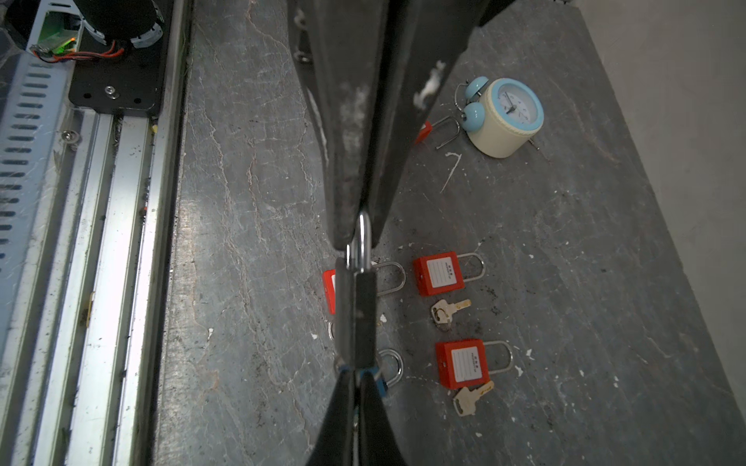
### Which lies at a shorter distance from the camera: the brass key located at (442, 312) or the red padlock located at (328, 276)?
Measured from the camera, the closer of the brass key located at (442, 312) and the red padlock located at (328, 276) is the red padlock.

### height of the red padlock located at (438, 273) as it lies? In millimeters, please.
The red padlock located at (438, 273) rises 20 millimetres from the table.

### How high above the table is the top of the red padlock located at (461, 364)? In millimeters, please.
The top of the red padlock located at (461, 364) is 20 millimetres above the table.

